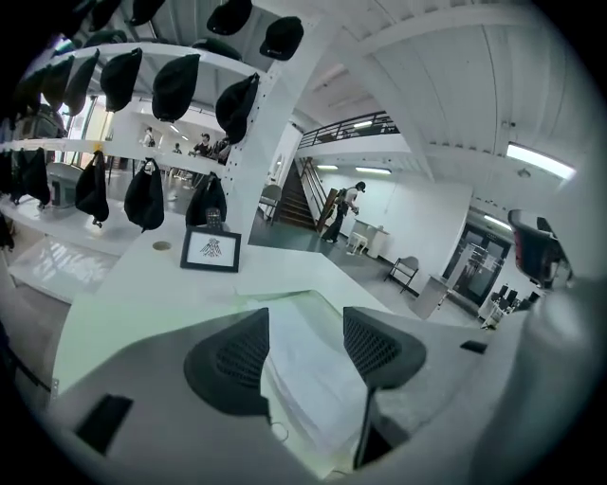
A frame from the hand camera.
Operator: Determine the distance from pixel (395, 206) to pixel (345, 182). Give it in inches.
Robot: 73.9 inches
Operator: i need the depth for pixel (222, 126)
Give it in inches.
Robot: 15.1 inches
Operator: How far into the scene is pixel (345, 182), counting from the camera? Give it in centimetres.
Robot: 445.0 centimetres
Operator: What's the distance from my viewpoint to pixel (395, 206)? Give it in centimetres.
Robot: 323.4 centimetres
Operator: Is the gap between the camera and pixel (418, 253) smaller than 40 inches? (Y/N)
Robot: N
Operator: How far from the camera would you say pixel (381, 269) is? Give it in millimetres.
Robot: 2841 millimetres
